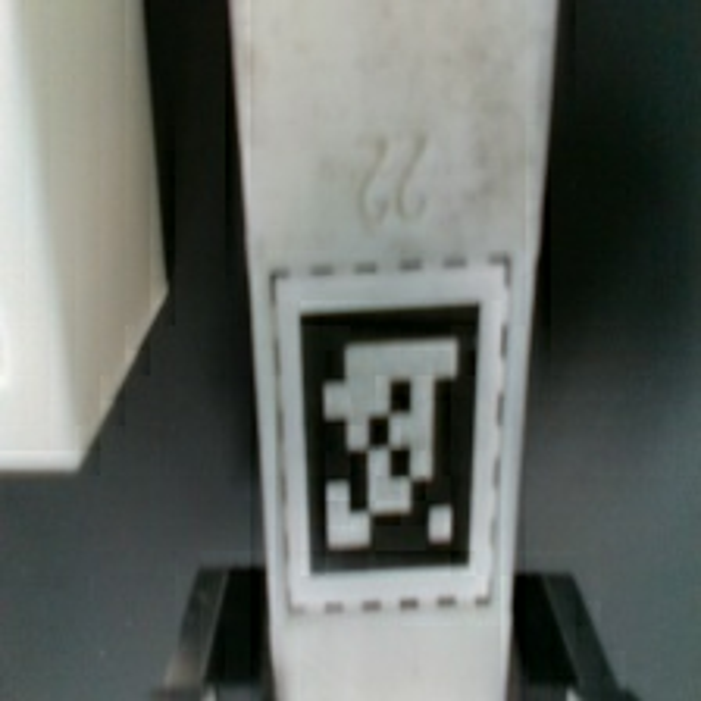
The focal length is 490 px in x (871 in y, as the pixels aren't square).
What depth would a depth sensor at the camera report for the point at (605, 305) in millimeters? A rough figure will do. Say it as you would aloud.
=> Eighty-six millimetres
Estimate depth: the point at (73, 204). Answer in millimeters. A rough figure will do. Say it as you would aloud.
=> Fifty-four millimetres
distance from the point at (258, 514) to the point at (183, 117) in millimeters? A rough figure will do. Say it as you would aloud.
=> Forty-two millimetres
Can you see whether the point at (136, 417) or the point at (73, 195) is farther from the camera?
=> The point at (136, 417)
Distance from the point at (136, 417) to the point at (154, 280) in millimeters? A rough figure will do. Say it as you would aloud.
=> Nineteen millimetres
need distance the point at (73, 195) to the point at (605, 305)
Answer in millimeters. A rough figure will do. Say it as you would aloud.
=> Eighty-one millimetres
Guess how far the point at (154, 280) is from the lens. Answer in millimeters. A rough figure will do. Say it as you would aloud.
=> Seventy-seven millimetres
